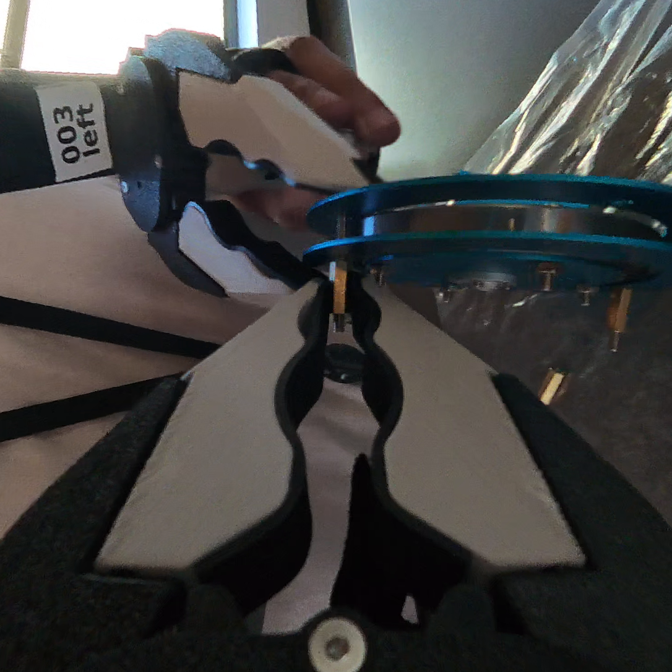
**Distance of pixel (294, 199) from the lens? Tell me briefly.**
That's 22 cm.

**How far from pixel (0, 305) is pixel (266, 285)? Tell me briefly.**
About 19 cm.

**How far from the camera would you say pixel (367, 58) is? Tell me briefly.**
Its depth is about 37 cm.

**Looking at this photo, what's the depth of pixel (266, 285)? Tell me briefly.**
Roughly 17 cm from the viewpoint.

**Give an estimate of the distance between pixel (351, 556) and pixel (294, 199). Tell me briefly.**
approx 19 cm

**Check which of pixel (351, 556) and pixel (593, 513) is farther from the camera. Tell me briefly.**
pixel (351, 556)

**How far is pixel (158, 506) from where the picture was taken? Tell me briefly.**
The depth is 7 cm.

